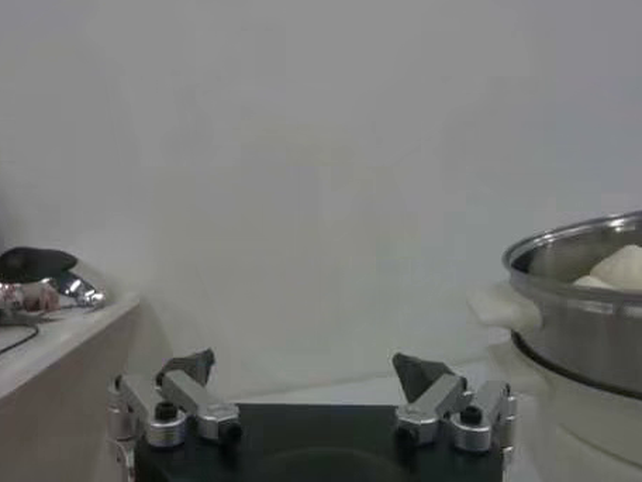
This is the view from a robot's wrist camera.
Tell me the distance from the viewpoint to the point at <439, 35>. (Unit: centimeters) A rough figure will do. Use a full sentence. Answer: Looking through the camera, the point at <439, 35> is about 64 centimeters away.
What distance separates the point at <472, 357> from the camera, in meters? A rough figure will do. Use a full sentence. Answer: The depth of the point at <472, 357> is 0.69 meters.
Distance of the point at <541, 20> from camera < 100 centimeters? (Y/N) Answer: Y
